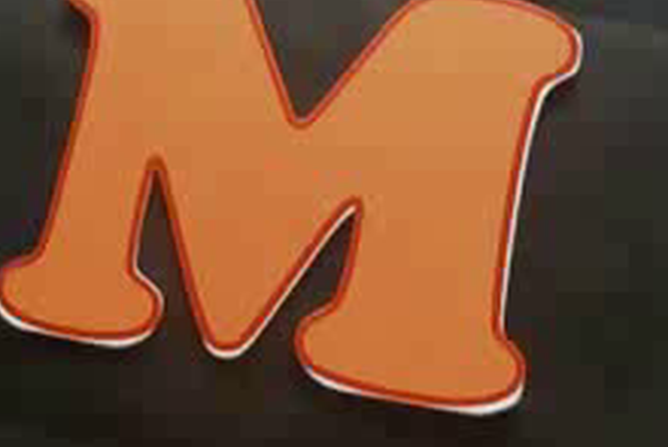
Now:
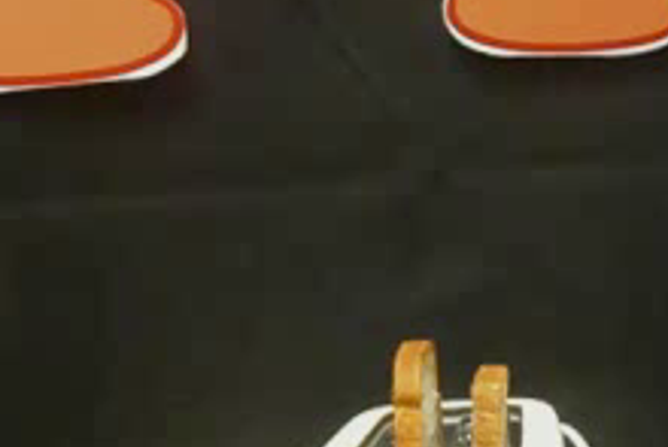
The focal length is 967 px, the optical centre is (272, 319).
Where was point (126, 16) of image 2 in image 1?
[476, 356]
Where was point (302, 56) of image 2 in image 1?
[600, 415]
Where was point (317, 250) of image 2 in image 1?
out of view
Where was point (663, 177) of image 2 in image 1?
out of view
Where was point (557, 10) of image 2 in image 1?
out of view
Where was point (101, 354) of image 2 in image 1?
out of view
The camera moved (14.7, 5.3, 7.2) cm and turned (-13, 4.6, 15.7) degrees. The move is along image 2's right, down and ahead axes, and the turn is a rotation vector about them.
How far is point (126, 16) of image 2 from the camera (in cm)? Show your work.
In image 1: (476, 356)
Lens distortion: too large to triangulate
Depth ≈ 54.3 cm
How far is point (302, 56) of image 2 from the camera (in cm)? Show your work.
In image 1: (600, 415)
Lens distortion: too large to triangulate
Depth ≈ 55.2 cm
